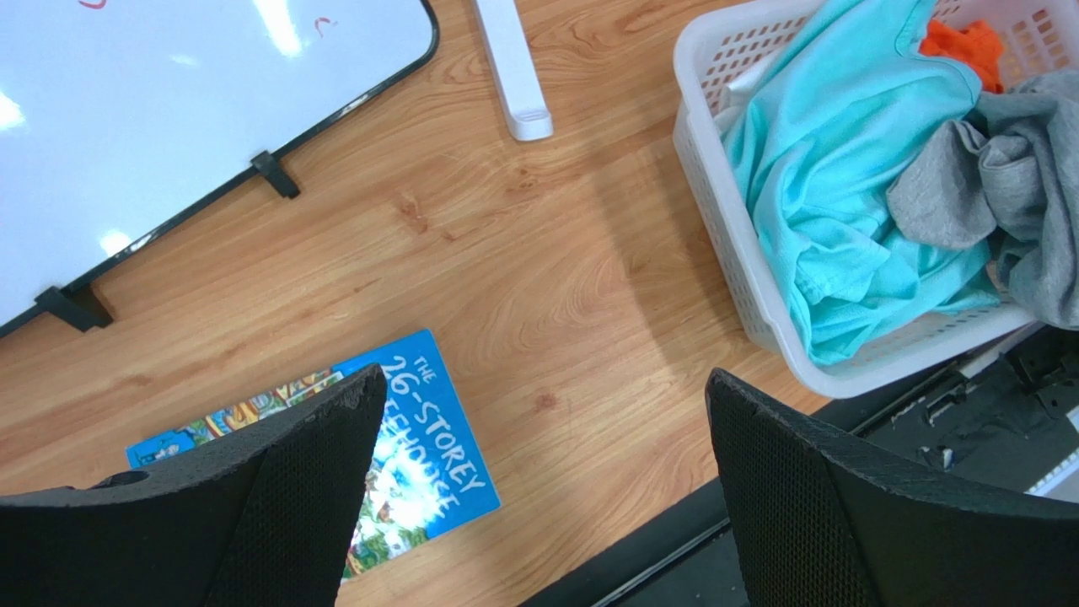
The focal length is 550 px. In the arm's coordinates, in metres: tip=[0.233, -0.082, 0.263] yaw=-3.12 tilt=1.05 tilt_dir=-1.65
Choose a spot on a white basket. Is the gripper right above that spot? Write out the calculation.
White basket: at (732, 34)
Where the gripper would land: (485, 392)
Offset right in the picture: about 0.158 m
Offset up in the picture: about 0.246 m
Picture right, in the arm's axes = (cos(yaw), sin(yaw)) = (cos(-3.12), sin(-3.12)) = (-1.000, -0.022)
Picture up, in the arm's axes = (-sin(yaw), cos(yaw)) = (0.022, -1.000)
Move = offset right * picture right + offset up * picture up = 0.158 * (-1.000, -0.022) + 0.246 * (0.022, -1.000) = (-0.153, -0.249) m
Target = tip + move = (0.233, -0.082) + (-0.153, -0.249) = (0.080, -0.331) m
Distance to move = sqrt((-0.153)^2 + (-0.249)^2) = 0.292 m
Lined up (within 0.02 m)? 0.292 >= 0.02, so no
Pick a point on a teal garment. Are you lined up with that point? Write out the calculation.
Teal garment: at (852, 102)
Where the gripper would land: (485, 392)
Offset right in the picture: about 0.228 m
Offset up in the picture: about 0.189 m
Picture right, in the arm's axes = (cos(yaw), sin(yaw)) = (cos(-3.12), sin(-3.12)) = (-1.000, -0.022)
Picture up, in the arm's axes = (-sin(yaw), cos(yaw)) = (0.022, -1.000)
Move = offset right * picture right + offset up * picture up = 0.228 * (-1.000, -0.022) + 0.189 * (0.022, -1.000) = (-0.224, -0.194) m
Target = tip + move = (0.233, -0.082) + (-0.224, -0.194) = (0.009, -0.276) m
Distance to move = sqrt((-0.224)^2 + (-0.194)^2) = 0.296 m
Lined up (within 0.02 m)? 0.296 >= 0.02, so no
